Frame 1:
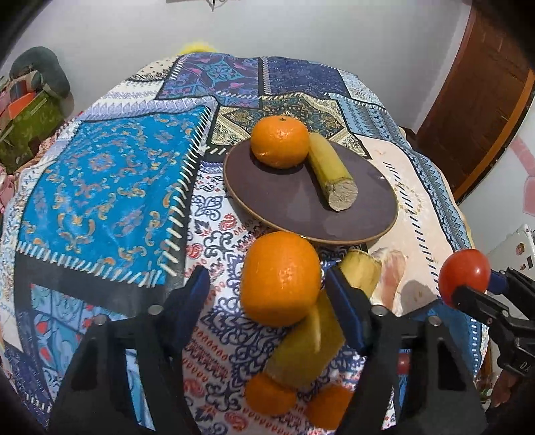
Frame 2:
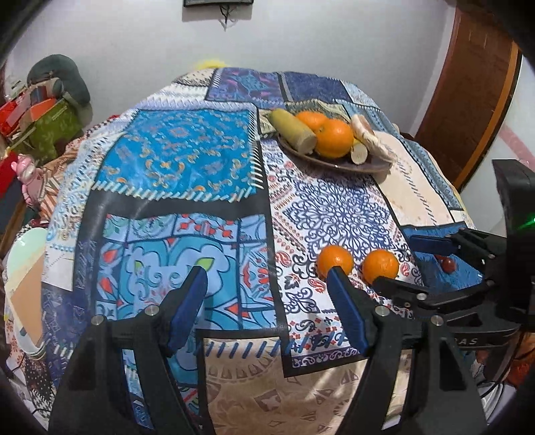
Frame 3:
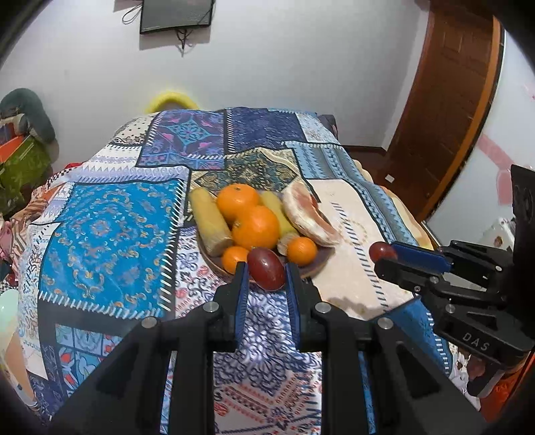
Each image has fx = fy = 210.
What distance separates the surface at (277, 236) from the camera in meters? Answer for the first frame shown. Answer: The surface at (277, 236) sits 0.122 m from the camera.
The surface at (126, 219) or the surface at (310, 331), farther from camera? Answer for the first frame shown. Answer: Seen from the camera, of the surface at (126, 219) and the surface at (310, 331) the further one is the surface at (126, 219).
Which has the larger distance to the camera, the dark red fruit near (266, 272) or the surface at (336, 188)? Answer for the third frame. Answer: Out of the dark red fruit near (266, 272) and the surface at (336, 188), the one further from the camera is the surface at (336, 188).
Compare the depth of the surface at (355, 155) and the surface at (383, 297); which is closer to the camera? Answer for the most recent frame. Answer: Between the surface at (355, 155) and the surface at (383, 297), the one that comes first in depth is the surface at (383, 297).
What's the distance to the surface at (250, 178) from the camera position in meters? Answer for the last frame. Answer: Along the camera's viewing axis, the surface at (250, 178) is 0.384 m out.
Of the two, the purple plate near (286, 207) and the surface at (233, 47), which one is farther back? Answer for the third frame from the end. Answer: Given the purple plate near (286, 207) and the surface at (233, 47), the farther one from the lens is the surface at (233, 47).
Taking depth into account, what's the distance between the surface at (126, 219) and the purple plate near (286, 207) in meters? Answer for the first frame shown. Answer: The direct distance between the surface at (126, 219) and the purple plate near (286, 207) works out to 0.153 m.
